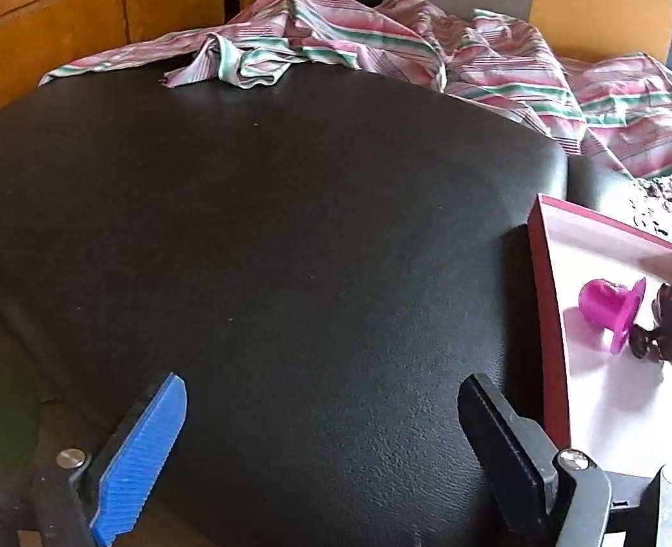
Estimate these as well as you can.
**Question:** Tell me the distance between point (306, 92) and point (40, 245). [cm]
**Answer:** My estimate is 36.1 cm.

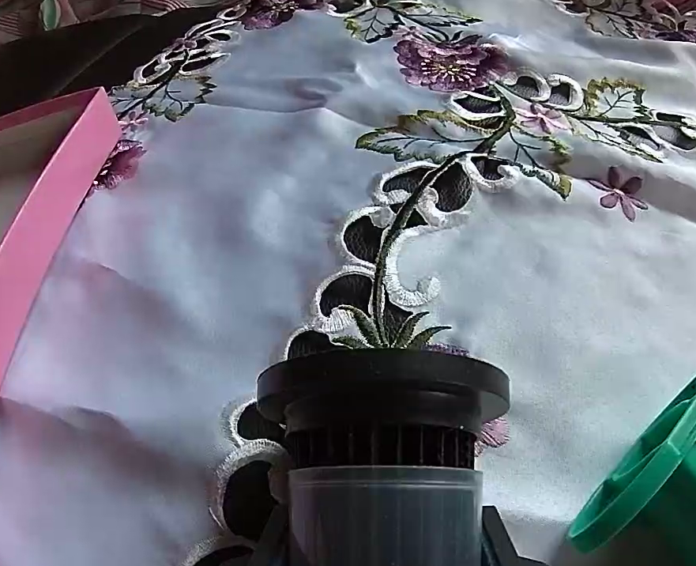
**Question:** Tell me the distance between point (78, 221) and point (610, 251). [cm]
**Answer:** My estimate is 22.1 cm.

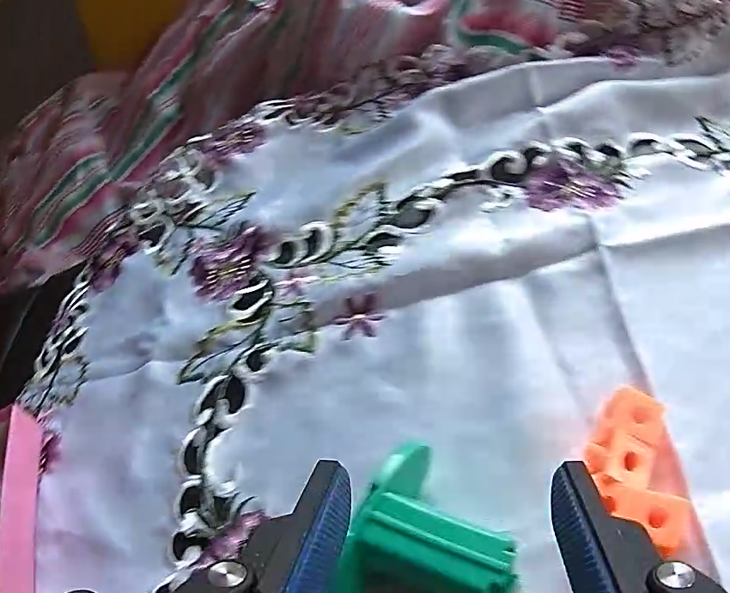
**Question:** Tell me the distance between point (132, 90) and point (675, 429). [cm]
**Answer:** My estimate is 73.9 cm.

